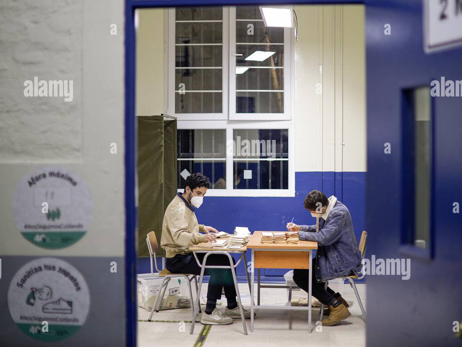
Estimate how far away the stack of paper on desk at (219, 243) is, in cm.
462.9
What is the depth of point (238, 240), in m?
4.773
